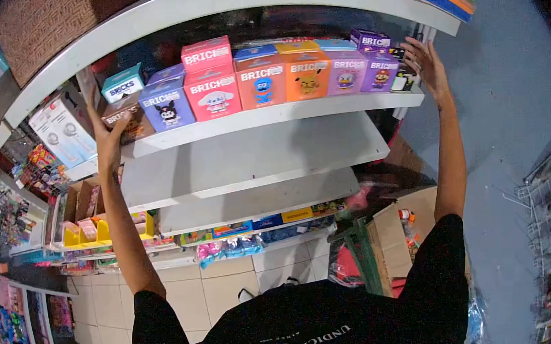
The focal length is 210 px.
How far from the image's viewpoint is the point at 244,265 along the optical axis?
1.320 meters

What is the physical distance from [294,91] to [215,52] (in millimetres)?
150

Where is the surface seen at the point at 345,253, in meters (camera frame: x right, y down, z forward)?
(0.482, 0.553, 1.303)

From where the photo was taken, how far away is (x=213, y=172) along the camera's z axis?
1.913 feet

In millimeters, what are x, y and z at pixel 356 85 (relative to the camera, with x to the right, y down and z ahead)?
(159, -171, 364)

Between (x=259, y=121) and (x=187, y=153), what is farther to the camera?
(x=187, y=153)

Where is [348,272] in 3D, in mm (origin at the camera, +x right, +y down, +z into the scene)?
(509, 681, 1261)

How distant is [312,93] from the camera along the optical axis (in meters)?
0.356

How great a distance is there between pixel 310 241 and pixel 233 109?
120.7cm

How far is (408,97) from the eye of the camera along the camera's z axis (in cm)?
39.8

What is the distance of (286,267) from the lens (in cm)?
135.0

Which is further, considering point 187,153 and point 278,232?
point 278,232

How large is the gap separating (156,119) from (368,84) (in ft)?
1.319

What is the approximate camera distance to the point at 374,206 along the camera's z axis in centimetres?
102.5

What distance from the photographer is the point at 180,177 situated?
1.899 ft

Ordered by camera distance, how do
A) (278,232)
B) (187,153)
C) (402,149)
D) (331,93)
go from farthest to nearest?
1. (278,232)
2. (402,149)
3. (187,153)
4. (331,93)

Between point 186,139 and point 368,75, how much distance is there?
365 millimetres

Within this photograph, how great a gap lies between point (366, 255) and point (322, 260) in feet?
1.455

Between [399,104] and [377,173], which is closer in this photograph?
[399,104]

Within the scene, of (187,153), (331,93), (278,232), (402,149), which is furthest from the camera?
(278,232)

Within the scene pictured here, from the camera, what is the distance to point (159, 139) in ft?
1.136

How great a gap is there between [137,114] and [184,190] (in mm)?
314

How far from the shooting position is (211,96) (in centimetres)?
30.6
